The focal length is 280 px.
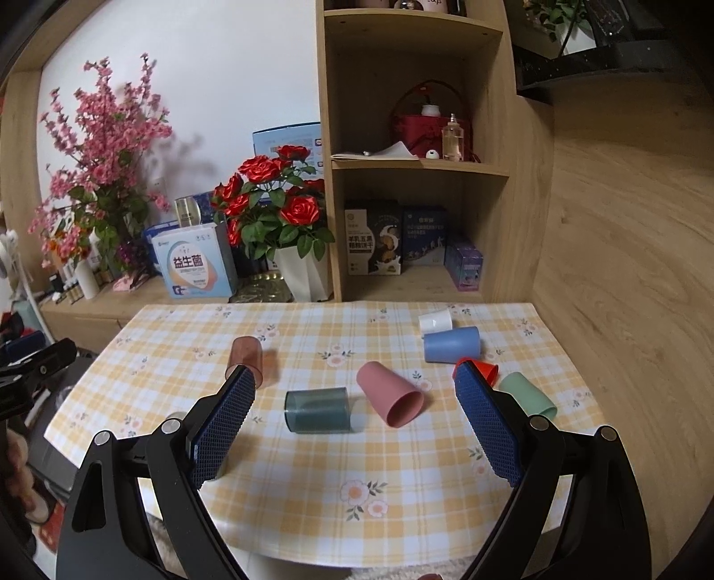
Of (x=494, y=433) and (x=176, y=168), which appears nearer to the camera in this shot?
(x=494, y=433)

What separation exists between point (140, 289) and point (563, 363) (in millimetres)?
1464

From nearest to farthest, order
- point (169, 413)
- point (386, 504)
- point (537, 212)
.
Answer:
point (386, 504) < point (169, 413) < point (537, 212)

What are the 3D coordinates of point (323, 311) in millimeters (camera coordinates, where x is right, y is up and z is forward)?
(-72, -36, 689)

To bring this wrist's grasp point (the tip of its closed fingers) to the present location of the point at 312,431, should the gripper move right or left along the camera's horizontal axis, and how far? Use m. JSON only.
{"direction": "left", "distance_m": 0.061}

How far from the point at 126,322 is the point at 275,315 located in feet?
2.22

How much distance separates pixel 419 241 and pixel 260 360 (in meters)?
0.65

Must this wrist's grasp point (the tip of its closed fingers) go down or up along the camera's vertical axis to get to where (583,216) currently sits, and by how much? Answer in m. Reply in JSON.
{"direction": "up", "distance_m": 0.205}

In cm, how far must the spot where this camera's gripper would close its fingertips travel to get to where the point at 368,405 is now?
33.8

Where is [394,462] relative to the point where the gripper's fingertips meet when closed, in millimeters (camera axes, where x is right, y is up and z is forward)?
(59, -199, 210)

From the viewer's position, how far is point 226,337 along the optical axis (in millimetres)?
607

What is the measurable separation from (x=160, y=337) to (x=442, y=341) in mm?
689

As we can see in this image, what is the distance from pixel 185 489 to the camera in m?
0.05

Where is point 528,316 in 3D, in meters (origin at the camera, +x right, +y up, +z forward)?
(0.460, -0.051, 0.617)

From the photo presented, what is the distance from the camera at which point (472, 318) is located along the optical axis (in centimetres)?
63.1

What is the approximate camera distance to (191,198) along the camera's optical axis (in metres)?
0.77

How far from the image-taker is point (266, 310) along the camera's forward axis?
0.70 meters

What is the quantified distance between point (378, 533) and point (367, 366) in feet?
0.87

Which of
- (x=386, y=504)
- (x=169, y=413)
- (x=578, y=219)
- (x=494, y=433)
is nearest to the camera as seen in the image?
(x=494, y=433)

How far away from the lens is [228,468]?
0.32 meters

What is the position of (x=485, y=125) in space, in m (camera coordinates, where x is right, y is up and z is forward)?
(0.361, 0.467, 0.582)

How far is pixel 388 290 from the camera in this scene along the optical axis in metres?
0.81

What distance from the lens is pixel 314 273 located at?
0.70 metres

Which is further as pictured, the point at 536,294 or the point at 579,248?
the point at 536,294

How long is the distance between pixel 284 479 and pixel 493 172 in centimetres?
70.6

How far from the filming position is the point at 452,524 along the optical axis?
9.56 inches

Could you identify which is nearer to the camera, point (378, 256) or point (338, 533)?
point (338, 533)
